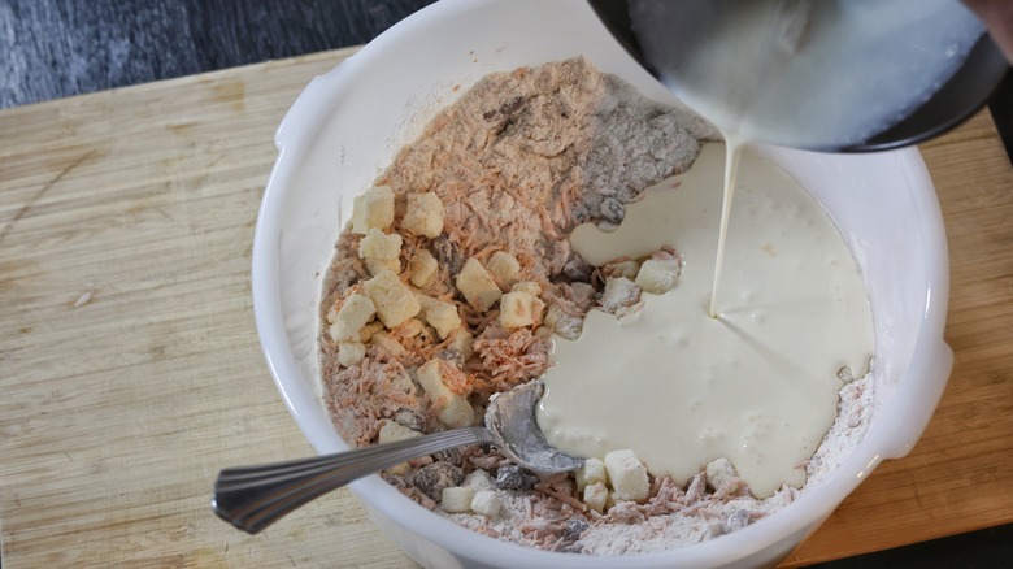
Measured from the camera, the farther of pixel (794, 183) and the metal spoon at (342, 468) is pixel (794, 183).
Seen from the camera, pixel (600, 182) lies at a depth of 98.2 cm.
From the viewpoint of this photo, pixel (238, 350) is 96.5 cm away.
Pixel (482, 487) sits 86.5 cm from the camera.
